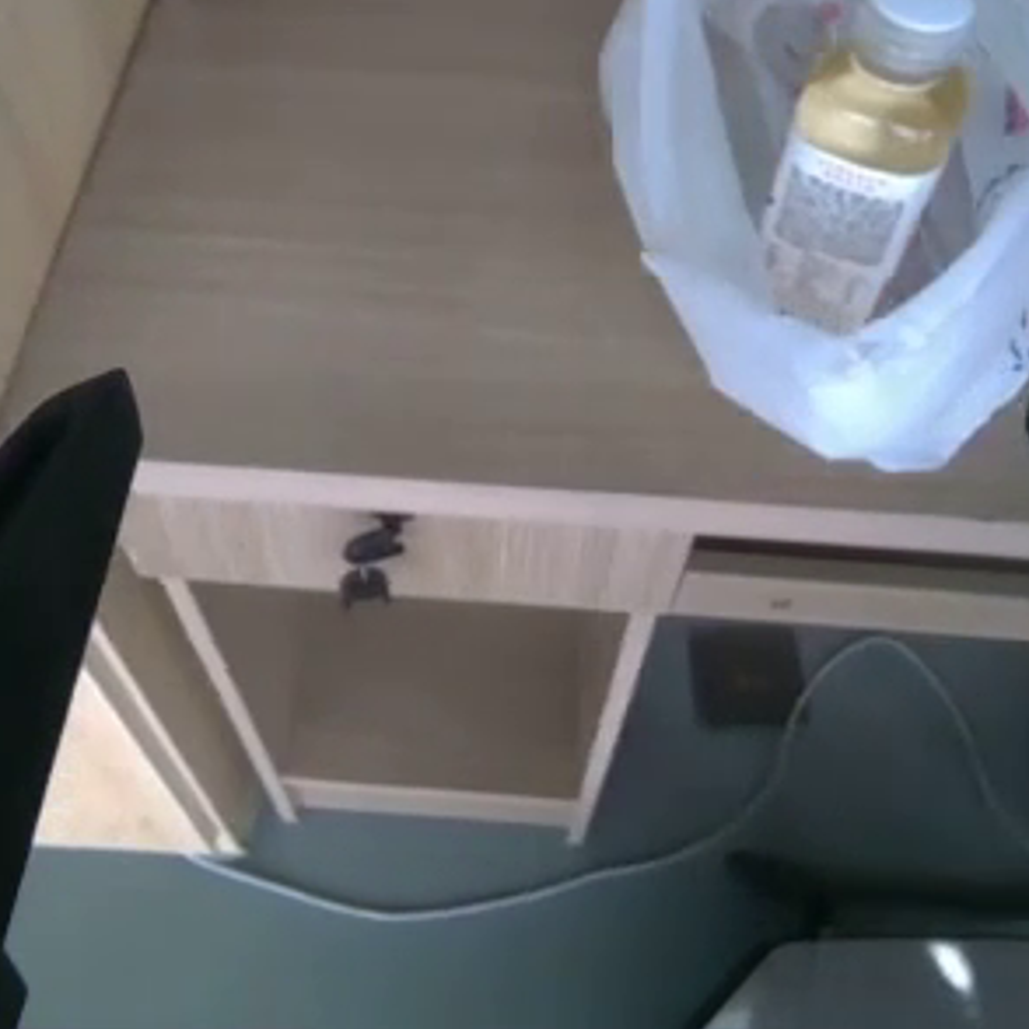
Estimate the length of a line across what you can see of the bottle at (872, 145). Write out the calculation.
Actual size ≈ 5.9 cm
Endpoints: (795, 109), (937, 177)
Apparent size = √((937 − 795)² + (177 − 109)²) = 157 px
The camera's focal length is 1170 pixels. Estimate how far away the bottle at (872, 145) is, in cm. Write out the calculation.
Depth = focal length × actual size / apparent size = 1170 × 5.9 / 157 = 44.0 cm
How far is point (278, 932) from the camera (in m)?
1.07
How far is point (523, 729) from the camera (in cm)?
106.3
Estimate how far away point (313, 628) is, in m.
1.10
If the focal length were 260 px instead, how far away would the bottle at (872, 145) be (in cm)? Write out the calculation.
Depth = focal length × actual size / apparent size = 260 × 5.9 / 157 = 9.8 cm
